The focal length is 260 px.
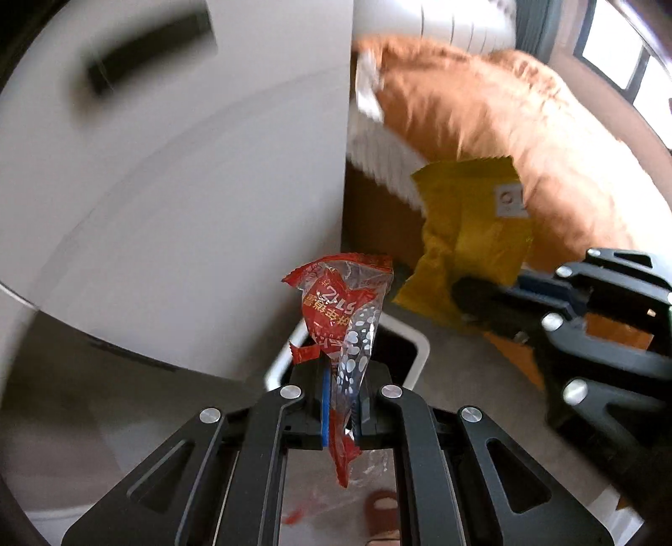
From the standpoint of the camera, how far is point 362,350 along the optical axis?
0.090m

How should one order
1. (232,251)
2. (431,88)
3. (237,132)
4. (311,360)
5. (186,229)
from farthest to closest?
(431,88) > (232,251) > (186,229) > (237,132) > (311,360)

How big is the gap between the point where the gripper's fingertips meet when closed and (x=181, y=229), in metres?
0.153

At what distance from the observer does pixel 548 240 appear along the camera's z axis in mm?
278

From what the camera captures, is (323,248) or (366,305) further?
(323,248)

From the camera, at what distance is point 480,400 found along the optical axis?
530 millimetres

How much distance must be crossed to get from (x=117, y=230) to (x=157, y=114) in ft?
0.267

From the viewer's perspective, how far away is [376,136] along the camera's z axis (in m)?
0.350

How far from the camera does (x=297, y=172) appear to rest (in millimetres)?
247

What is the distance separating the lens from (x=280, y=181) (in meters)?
0.236

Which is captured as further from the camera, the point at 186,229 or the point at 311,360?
the point at 186,229

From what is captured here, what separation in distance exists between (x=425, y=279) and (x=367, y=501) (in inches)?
26.43

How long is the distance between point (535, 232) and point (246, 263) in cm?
39.5

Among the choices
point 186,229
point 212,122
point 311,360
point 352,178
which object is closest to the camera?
point 311,360

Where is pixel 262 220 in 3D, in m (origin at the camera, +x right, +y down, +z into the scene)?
(-0.076, -0.062, 0.255)

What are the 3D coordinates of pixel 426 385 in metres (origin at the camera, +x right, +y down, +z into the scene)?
(0.213, 0.245, 0.546)

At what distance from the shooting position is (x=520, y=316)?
2.80 inches

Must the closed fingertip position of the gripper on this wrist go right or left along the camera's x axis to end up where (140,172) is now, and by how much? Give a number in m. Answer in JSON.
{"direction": "left", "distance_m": 0.122}

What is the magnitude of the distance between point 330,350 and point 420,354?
32.0 cm

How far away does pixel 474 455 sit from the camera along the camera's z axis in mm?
45

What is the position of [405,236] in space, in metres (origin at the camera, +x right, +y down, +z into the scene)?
(0.148, -0.093, 0.528)

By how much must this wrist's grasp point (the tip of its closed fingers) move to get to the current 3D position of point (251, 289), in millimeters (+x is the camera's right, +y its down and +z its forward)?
(-111, -24, 199)

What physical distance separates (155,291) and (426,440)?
0.233m

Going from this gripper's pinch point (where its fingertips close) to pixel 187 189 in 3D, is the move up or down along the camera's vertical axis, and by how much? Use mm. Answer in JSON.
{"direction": "up", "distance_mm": 101}

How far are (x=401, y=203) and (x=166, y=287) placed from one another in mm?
385

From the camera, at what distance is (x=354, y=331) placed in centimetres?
9.4

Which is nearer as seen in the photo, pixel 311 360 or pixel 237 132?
pixel 311 360
